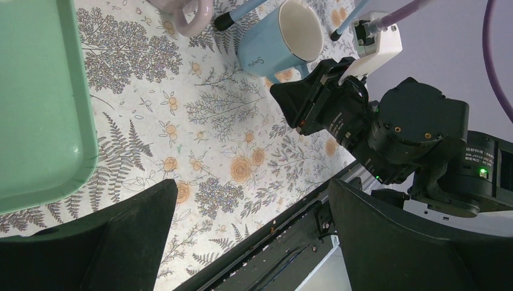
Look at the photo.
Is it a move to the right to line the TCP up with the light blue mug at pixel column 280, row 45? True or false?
true
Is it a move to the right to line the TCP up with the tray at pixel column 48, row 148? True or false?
false
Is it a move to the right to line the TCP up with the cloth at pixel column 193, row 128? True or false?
false
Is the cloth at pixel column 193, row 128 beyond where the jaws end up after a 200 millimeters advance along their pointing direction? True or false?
false
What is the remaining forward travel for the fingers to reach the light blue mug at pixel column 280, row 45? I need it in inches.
roughly 9.1 inches
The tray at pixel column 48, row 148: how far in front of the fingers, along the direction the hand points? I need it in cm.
roughly 7.5 centimeters
